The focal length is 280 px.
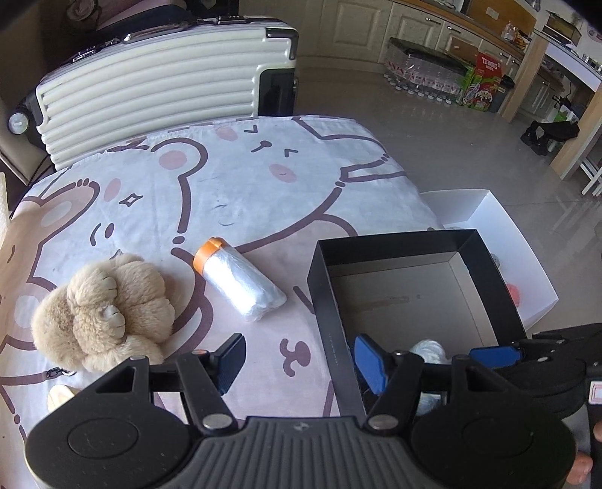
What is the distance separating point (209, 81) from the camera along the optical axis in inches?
14.33

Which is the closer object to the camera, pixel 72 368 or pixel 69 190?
pixel 72 368

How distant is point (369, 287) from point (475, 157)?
94.2 cm

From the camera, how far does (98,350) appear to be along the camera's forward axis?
0.186 m

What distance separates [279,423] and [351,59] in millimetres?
1529

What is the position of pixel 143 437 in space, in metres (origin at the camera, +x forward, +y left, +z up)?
(0.049, 0.036, -0.037)

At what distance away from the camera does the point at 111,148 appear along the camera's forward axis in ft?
1.243

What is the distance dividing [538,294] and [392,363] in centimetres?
60.2

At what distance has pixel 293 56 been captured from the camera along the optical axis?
1.213ft

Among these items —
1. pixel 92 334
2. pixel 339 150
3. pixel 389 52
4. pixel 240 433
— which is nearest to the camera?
pixel 240 433

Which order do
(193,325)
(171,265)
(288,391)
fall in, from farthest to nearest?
1. (171,265)
2. (193,325)
3. (288,391)

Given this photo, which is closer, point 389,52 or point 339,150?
point 339,150

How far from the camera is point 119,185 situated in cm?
34.6

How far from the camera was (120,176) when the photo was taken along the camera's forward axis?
0.355m

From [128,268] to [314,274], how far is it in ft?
0.579

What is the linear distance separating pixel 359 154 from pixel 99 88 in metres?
0.455

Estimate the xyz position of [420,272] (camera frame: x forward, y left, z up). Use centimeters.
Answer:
(31.7, -14.5, 0.2)

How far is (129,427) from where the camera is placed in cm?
5.1

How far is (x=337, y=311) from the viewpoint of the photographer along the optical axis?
21.2 centimetres

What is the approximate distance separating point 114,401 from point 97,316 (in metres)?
0.171

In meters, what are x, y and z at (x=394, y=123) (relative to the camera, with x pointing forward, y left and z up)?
(0.868, -0.341, 0.546)

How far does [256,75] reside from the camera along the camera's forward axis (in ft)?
1.248
